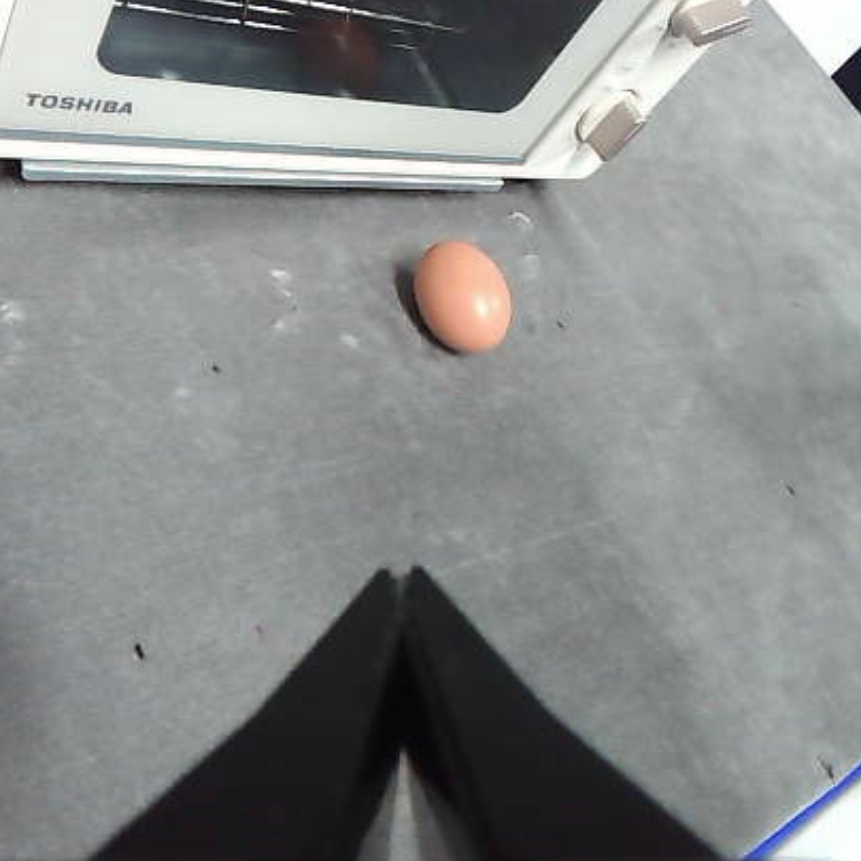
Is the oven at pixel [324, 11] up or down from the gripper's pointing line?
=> Up.
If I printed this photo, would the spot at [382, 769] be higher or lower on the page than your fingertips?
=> Lower.
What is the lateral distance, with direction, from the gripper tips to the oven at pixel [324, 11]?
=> Left: 0.032m.
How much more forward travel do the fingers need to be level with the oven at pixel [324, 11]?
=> Approx. 0.298m.
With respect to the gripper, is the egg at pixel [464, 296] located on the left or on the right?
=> Right.
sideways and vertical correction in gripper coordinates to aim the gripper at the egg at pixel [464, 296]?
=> Right: 0.028m, down: 0.060m.
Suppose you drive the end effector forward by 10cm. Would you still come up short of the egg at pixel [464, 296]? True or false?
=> True.
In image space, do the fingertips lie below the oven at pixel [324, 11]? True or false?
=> True.
